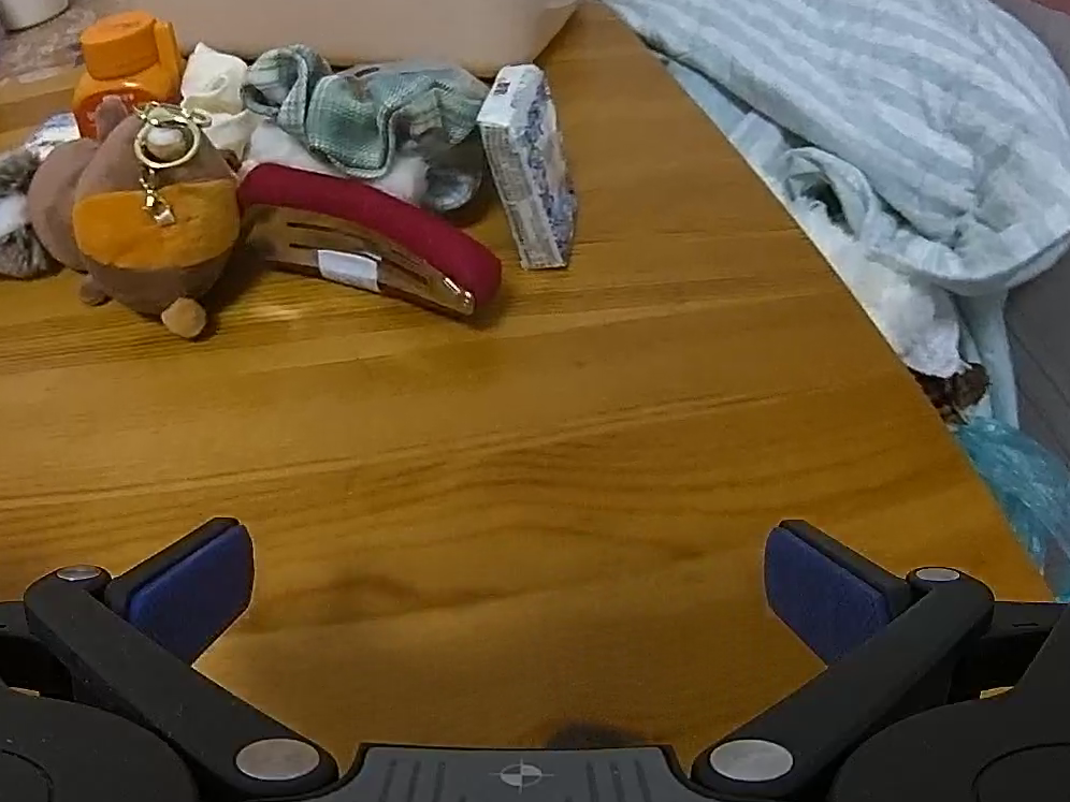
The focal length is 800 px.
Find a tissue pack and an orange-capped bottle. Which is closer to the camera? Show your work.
Tissue pack: pixel (531, 169), depth ≈ 26.9 cm
Orange-capped bottle: pixel (123, 67), depth ≈ 30.3 cm
Depths: 26.9 < 30.3
Closer to the camera: tissue pack
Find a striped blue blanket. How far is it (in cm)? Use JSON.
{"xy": [869, 93], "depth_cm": 42.2}
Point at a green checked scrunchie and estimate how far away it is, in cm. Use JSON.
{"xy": [353, 115], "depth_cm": 25.7}
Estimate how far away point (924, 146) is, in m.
0.40
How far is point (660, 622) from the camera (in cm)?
19.1
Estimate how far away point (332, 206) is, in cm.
26.8
